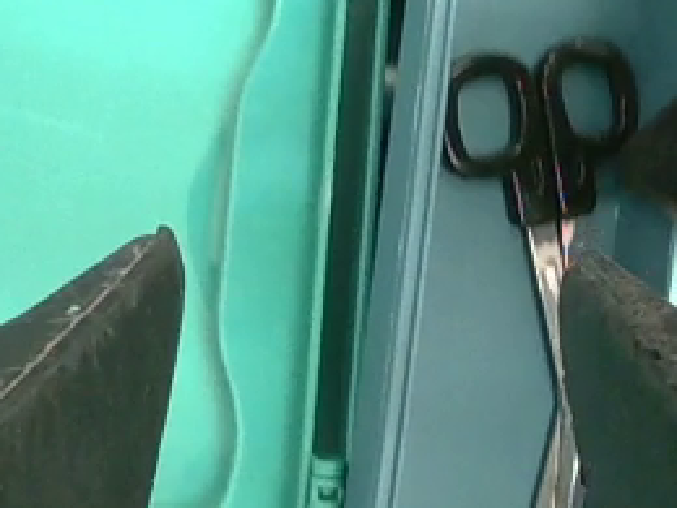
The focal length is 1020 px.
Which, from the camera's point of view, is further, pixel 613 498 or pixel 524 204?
pixel 524 204

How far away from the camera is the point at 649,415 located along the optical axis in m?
0.098

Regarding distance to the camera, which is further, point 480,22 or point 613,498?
point 480,22

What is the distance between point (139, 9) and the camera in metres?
0.299

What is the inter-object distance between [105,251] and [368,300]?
8.0 centimetres

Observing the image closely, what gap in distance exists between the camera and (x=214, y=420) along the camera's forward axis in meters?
0.293

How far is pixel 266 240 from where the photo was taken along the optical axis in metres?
0.290

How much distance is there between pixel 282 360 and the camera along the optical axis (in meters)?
0.286

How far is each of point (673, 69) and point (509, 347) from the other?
87 mm

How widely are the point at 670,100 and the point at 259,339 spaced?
0.128 metres

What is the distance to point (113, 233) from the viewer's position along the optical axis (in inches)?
11.71

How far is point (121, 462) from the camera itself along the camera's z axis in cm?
12.1

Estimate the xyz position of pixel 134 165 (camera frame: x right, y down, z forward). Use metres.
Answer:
(-0.059, -0.026, 0.298)

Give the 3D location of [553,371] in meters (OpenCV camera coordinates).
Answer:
(0.058, 0.031, 0.278)

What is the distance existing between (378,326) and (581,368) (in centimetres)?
11.9

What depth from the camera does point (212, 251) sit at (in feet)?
0.971

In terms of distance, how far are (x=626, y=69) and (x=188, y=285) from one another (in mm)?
137

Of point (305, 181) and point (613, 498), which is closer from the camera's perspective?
point (613, 498)

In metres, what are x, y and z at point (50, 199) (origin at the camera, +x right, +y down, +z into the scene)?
(-0.082, -0.016, 0.296)

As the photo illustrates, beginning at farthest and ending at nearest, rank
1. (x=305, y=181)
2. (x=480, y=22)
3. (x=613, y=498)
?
(x=305, y=181)
(x=480, y=22)
(x=613, y=498)

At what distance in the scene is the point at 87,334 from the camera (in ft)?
0.354

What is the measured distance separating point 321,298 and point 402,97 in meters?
0.065

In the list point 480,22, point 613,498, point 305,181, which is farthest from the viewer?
point 305,181
